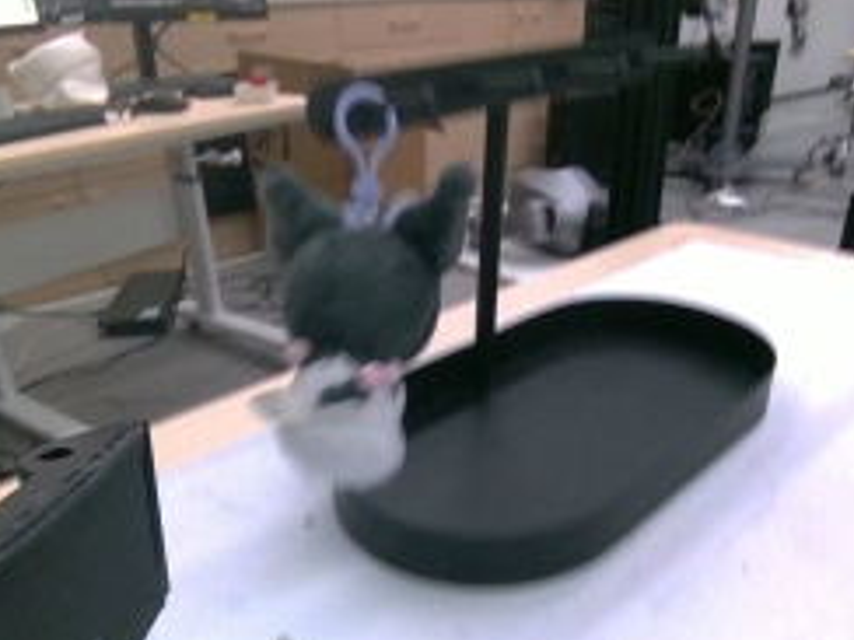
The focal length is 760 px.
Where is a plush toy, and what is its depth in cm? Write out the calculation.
Position in the image: (362, 271)
Edges: (364, 484), (368, 226)
Apparent size = √((368 − 364)² + (484 − 226)²) = 258 px
Physical size ≈ 11.2 cm
Depth = focal length × physical size / apparent size = 760 × 11.2 / 258 = 33.0 cm
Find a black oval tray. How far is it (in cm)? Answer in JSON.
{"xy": [568, 417], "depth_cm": 44.3}
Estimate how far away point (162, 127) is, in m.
1.388
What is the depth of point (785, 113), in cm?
416.9
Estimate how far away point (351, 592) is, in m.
0.324
